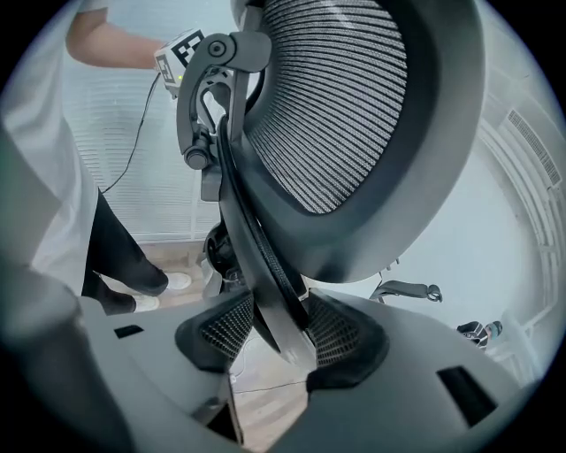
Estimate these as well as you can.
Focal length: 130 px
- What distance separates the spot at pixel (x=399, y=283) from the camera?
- 1.138 m
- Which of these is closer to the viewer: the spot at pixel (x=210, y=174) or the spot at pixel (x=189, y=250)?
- The spot at pixel (x=210, y=174)
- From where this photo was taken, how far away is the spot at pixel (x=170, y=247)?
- 0.810 m
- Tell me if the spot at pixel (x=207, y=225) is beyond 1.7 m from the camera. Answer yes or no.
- No
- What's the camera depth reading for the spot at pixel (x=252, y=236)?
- 0.108 m
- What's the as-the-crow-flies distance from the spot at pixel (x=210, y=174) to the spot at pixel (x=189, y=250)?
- 1.029 m
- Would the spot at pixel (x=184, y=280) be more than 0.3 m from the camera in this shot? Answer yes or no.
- Yes
